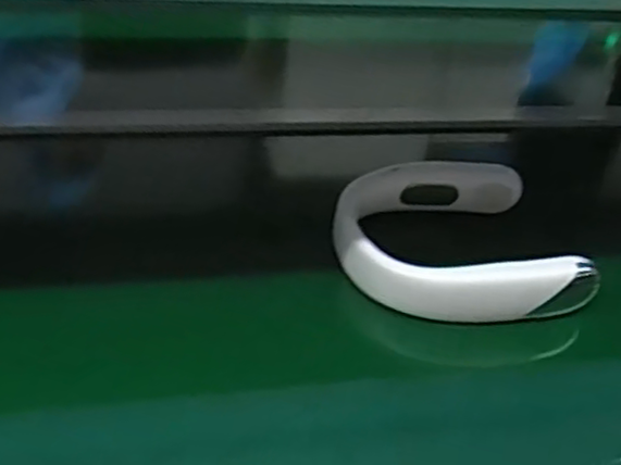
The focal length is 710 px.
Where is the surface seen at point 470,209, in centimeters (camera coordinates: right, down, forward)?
(15.9, -2.4, 72.6)

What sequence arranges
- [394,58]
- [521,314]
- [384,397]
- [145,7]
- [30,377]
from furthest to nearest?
[394,58] → [145,7] → [521,314] → [384,397] → [30,377]

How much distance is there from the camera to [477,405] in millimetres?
534

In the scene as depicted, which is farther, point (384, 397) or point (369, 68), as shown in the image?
point (369, 68)

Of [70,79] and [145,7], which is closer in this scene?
[145,7]

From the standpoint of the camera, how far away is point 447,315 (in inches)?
23.92

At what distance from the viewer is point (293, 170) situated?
193.9 cm

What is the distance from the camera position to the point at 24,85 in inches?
66.29

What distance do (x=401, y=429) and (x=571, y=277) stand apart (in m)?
0.196

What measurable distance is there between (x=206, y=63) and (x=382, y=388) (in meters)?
0.992

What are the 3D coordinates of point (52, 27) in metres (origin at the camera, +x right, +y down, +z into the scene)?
(-0.467, -0.372, 1.238)

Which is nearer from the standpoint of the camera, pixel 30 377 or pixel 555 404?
pixel 30 377

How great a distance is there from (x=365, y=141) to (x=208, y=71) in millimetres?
583

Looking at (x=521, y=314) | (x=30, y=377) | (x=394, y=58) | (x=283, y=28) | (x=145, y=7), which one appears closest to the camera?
(x=30, y=377)

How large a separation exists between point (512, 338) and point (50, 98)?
54.31 inches

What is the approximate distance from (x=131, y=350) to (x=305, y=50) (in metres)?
1.345

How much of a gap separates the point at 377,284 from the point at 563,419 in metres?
0.173

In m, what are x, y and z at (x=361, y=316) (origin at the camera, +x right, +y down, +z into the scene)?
(0.042, 0.071, 0.606)

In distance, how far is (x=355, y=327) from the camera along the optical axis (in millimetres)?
595

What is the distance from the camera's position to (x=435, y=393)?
0.543 m

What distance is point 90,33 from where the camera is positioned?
1.259 m

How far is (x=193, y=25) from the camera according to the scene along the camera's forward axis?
4.269ft

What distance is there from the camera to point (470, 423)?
51.9 cm
